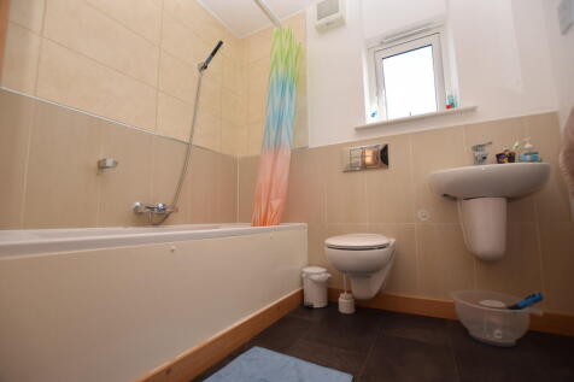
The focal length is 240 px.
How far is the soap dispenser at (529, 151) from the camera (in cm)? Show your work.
Edge pixels: (528, 137), (528, 162)
True size ~ 12.2 cm
Size in pixels = 162 - 137 = 25 px
Depth = focal length * true size / size in pixels = 240 * 12.2 / 25 = 117.1 cm
